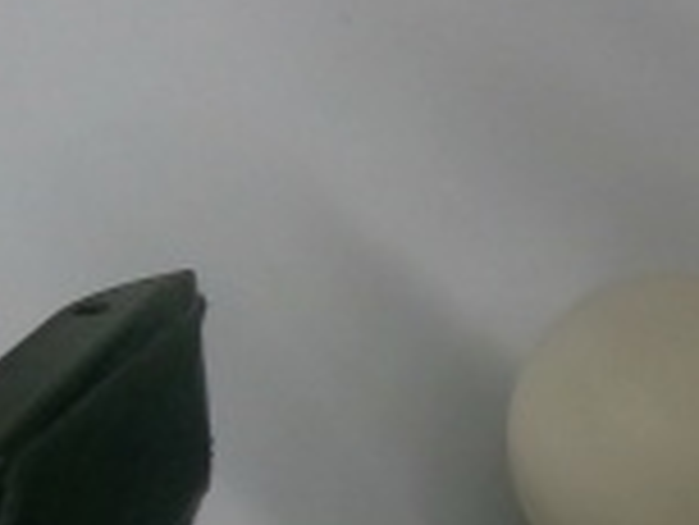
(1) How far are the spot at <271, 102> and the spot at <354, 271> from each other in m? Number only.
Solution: 0.033
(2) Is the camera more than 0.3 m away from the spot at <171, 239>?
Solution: Nope.
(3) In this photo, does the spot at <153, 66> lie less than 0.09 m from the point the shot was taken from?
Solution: Nope.
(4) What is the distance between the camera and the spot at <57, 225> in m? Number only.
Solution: 0.168
